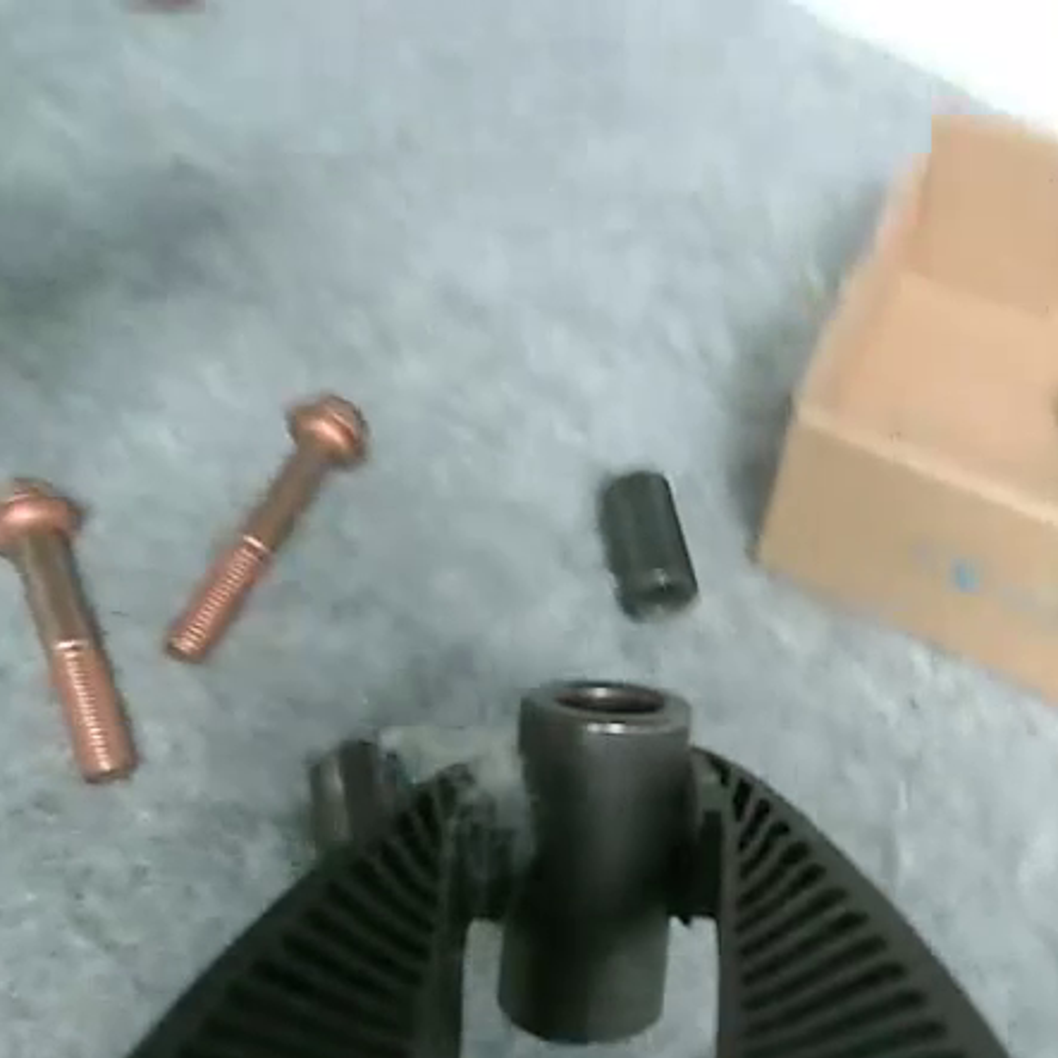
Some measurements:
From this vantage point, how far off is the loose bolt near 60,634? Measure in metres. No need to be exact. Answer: Around 0.22 m.
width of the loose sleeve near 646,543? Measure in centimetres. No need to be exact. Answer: Around 2 cm.
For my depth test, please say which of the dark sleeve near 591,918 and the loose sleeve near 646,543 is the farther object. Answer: The loose sleeve.
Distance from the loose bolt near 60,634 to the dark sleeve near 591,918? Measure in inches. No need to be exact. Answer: Around 6 in.
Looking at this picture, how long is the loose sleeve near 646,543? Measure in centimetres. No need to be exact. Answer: Around 4 cm.
